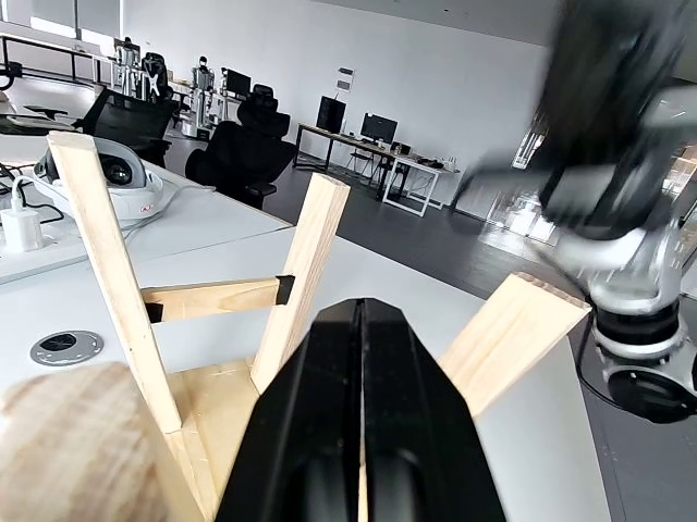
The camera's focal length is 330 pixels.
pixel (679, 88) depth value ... 15.4 cm.
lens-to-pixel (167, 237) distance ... 61.5 cm.
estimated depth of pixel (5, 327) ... 34.0 cm.
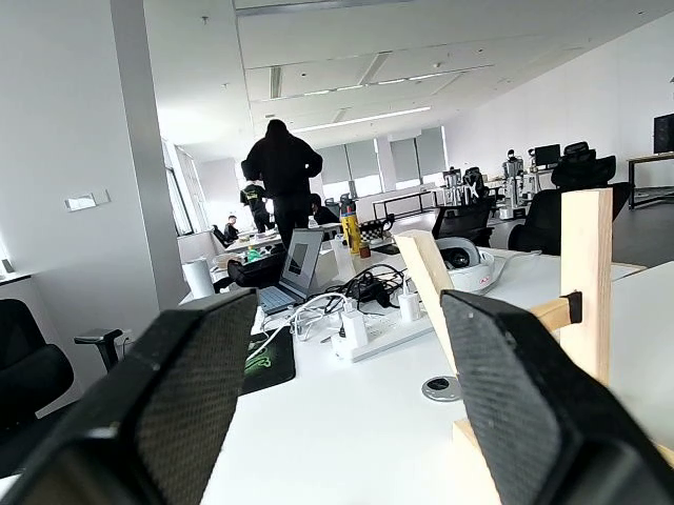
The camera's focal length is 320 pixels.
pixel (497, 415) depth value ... 6.7 cm.
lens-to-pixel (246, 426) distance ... 43.8 cm.
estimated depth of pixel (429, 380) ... 44.8 cm.
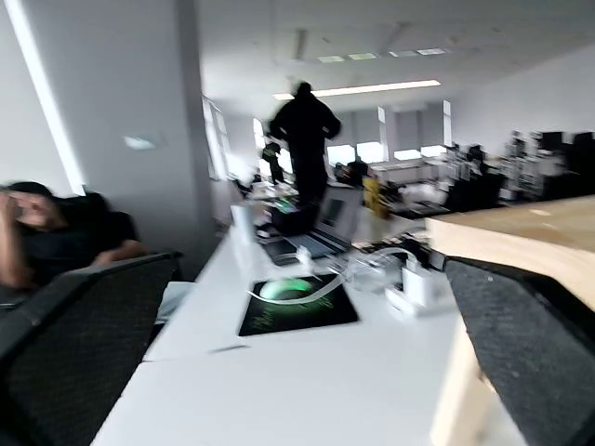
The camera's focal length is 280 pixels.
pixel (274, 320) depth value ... 57.0 cm.
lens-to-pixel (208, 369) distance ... 43.6 cm.
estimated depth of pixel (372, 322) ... 52.4 cm.
